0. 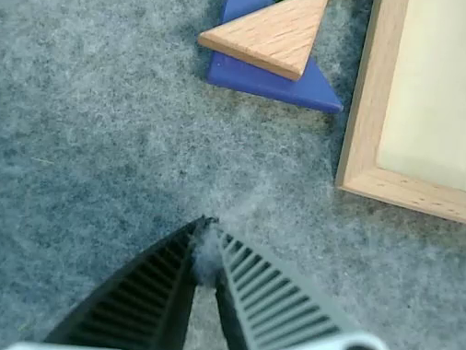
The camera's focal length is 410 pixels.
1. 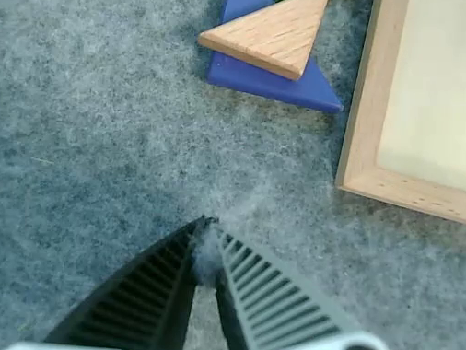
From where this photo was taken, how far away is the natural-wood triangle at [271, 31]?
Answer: about 0.131 m
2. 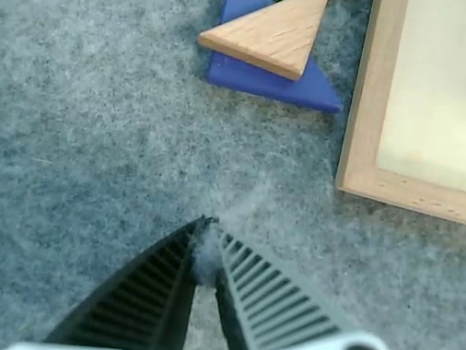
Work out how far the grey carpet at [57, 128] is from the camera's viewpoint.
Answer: about 0.138 m
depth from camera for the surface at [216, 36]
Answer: about 0.129 m
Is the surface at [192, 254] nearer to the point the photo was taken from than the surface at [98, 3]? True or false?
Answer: true
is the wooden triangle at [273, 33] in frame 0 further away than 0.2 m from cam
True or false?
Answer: false
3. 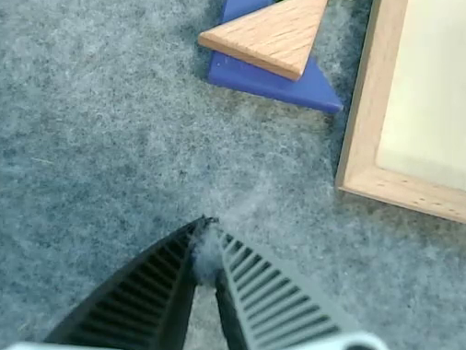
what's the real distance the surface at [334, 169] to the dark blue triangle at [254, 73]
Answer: about 0.044 m
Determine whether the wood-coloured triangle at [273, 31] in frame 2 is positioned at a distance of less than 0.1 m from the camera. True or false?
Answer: false
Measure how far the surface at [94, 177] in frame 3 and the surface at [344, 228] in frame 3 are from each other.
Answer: about 0.086 m
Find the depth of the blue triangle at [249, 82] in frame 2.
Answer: about 0.137 m
